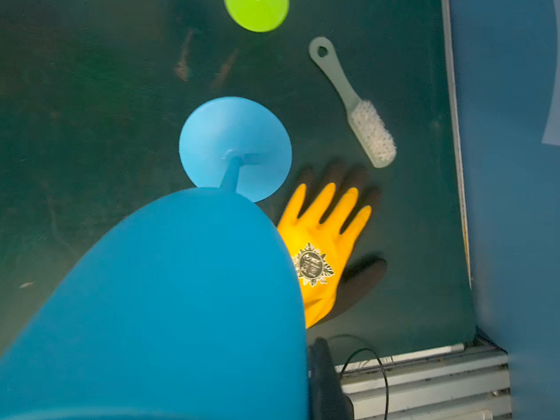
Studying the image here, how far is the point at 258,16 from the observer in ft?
1.11

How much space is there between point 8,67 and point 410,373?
21.68 inches

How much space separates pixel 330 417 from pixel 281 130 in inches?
5.09

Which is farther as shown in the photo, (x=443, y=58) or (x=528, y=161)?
(x=443, y=58)

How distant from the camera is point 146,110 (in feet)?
1.09

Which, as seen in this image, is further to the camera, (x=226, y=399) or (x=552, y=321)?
(x=552, y=321)

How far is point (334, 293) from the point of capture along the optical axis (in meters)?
0.32

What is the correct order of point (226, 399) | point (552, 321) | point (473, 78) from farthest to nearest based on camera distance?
point (473, 78) > point (552, 321) > point (226, 399)

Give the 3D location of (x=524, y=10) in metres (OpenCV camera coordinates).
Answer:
(0.282, -0.214, 0.309)

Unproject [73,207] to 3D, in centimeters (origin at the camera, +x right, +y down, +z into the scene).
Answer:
(-21.4, -0.4, 33.0)

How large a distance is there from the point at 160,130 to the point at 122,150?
44 millimetres

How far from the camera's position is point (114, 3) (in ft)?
1.07

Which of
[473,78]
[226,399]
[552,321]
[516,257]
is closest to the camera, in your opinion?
[226,399]

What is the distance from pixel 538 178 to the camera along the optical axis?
1.043 feet

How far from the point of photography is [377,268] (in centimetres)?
34.7

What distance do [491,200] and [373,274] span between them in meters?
0.20

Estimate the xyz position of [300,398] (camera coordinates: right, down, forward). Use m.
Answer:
(0.004, 0.036, 0.064)

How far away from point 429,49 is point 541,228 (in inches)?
9.56

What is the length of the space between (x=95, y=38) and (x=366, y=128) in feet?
1.03

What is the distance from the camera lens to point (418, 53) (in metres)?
0.36

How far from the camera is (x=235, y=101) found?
158 millimetres

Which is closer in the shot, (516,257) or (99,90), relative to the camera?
(99,90)

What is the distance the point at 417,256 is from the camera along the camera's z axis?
0.37m
